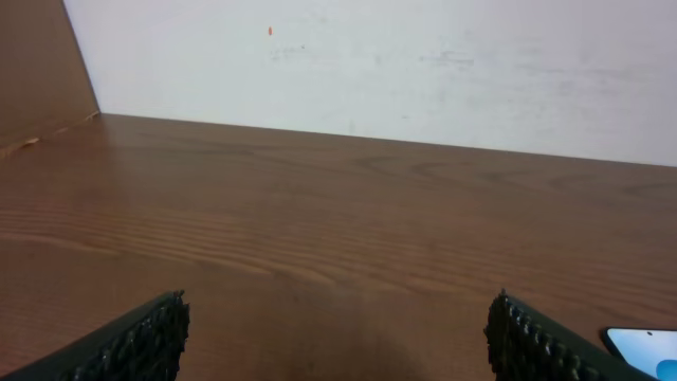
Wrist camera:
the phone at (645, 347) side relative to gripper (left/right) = right
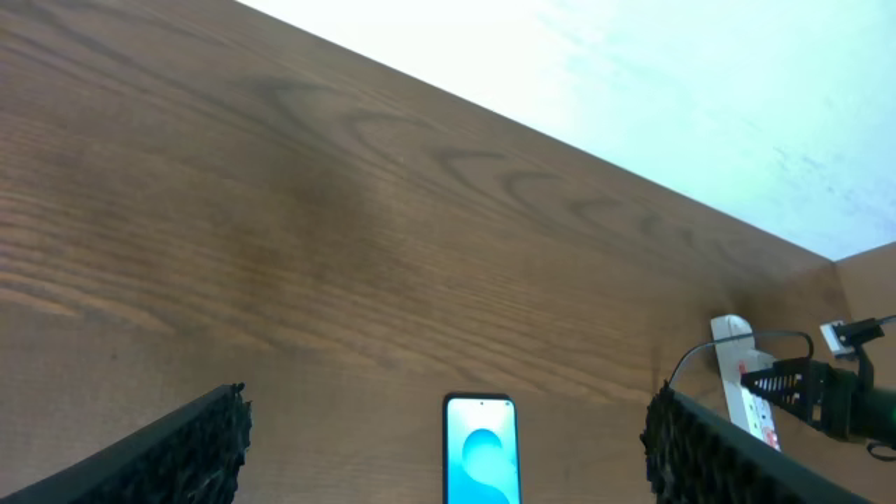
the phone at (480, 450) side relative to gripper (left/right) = right
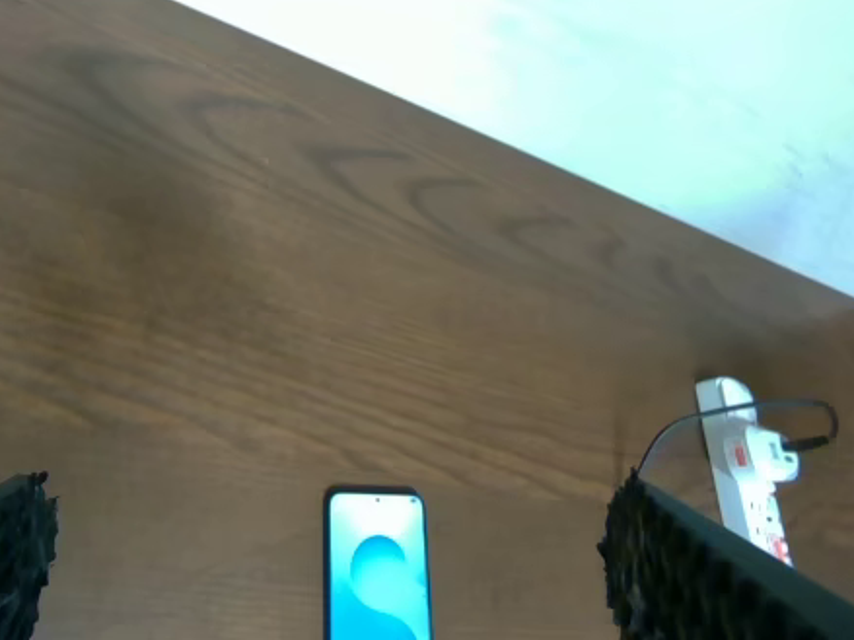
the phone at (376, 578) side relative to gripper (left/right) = right
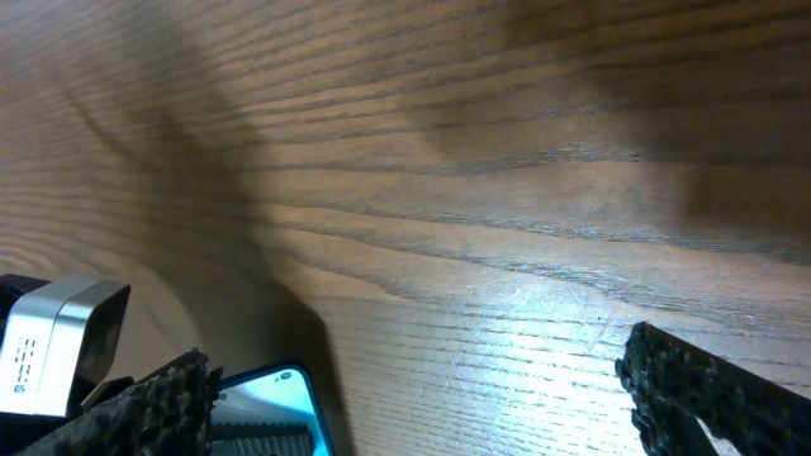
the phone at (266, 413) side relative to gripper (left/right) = left
